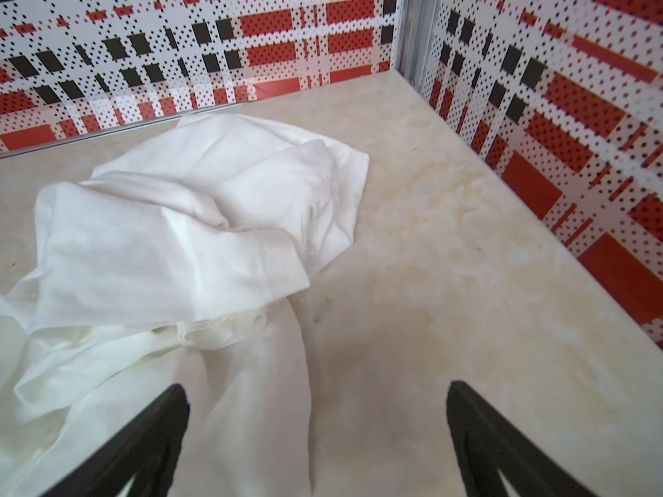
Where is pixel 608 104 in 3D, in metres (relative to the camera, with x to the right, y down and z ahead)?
(0.214, -0.105, 0.223)

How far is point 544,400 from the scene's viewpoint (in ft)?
0.570

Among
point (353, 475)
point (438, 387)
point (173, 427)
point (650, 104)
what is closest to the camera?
point (173, 427)

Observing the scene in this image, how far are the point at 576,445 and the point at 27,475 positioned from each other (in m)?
0.284

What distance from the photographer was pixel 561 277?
0.710 feet

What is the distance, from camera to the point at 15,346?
15.7 cm

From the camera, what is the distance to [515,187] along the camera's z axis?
0.326 m

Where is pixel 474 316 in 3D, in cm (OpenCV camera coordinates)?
(10.0, 4.5, 20.2)

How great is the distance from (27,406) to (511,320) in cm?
28.9

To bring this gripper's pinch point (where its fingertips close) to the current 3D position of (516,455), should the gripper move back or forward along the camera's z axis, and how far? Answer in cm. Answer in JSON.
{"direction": "back", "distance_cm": 3.1}

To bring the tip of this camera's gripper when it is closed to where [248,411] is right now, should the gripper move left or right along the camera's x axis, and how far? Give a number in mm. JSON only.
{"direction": "left", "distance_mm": 39}

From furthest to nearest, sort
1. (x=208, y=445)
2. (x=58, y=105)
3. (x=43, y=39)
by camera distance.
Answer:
(x=58, y=105) > (x=43, y=39) > (x=208, y=445)

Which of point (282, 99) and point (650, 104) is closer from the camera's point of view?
point (650, 104)

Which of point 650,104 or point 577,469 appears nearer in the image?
point 577,469

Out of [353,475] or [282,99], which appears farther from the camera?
[282,99]

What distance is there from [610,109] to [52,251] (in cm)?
38.0

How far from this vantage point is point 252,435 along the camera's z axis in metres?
0.139

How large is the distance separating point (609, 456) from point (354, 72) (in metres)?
0.465

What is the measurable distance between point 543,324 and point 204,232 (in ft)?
0.754

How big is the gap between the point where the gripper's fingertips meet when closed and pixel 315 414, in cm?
9.0

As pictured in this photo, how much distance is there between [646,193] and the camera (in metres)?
0.216

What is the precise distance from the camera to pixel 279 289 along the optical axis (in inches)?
6.52

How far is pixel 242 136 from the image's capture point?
10.40 inches

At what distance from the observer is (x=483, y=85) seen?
0.332 m

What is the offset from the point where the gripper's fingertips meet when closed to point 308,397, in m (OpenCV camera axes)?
(-0.009, 0.034, 0.071)

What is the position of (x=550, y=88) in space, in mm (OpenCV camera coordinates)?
(200, -138, 261)

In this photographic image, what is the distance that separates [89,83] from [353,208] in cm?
40.2
